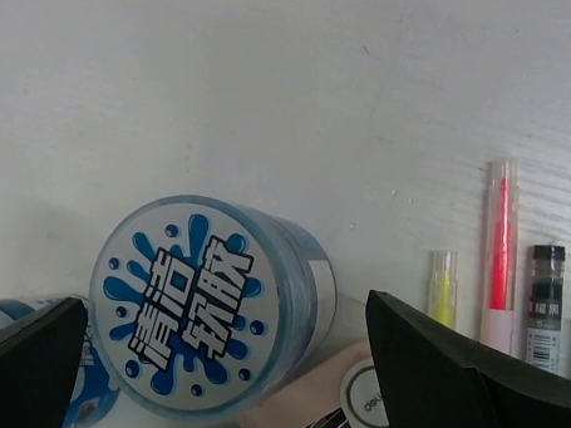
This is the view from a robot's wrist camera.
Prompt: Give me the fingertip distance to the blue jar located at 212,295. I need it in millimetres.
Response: 12

